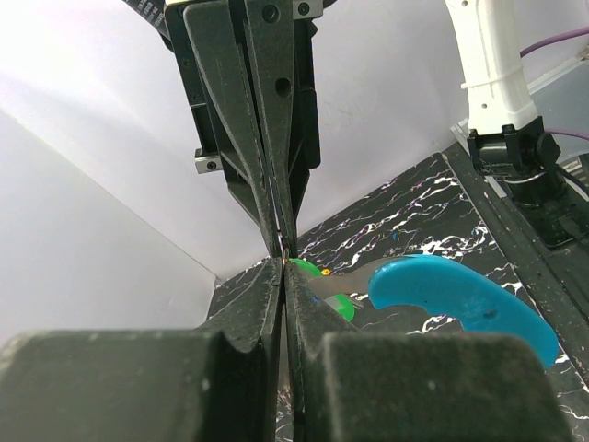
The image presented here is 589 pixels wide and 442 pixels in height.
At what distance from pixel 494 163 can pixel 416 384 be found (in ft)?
1.697

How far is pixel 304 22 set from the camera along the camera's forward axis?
0.186 metres

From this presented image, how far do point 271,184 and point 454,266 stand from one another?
0.088 meters

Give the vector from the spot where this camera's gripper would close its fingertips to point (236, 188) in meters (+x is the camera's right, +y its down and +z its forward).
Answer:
(-0.028, -0.039, 0.066)

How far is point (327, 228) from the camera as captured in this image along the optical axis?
85.8cm

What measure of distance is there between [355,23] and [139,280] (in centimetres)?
73.3

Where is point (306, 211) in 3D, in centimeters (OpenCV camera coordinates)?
(4.7, -3.2, 92.9)

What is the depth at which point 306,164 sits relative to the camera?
0.221 metres

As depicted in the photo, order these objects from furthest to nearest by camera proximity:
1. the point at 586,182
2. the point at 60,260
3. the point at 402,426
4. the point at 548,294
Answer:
1. the point at 60,260
2. the point at 586,182
3. the point at 548,294
4. the point at 402,426

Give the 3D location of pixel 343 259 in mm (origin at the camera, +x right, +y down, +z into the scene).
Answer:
(115, 72, 744)

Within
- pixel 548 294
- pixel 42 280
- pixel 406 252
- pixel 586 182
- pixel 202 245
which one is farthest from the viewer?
pixel 202 245

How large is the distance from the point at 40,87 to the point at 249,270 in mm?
645

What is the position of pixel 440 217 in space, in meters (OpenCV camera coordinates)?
(0.271, -0.011, 0.637)

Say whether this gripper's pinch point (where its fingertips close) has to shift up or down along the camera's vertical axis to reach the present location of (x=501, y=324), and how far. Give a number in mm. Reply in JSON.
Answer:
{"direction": "down", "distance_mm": 29}

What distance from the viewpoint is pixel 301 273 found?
12.6cm

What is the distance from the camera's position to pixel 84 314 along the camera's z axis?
2.399 ft

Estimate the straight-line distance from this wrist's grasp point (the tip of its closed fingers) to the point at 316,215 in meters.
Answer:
0.780

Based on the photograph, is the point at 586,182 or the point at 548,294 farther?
the point at 586,182

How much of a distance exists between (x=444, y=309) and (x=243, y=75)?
142 millimetres

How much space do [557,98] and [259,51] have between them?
2.281 ft

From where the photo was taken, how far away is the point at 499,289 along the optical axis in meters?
0.157

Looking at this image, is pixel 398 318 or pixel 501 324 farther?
pixel 398 318

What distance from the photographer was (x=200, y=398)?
3.7 cm

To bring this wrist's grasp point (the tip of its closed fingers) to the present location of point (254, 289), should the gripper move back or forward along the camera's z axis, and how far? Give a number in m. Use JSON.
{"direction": "back", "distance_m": 0.043}

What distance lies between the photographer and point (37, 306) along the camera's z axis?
669mm

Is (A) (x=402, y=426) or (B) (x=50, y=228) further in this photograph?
(B) (x=50, y=228)

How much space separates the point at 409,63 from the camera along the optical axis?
0.690 m
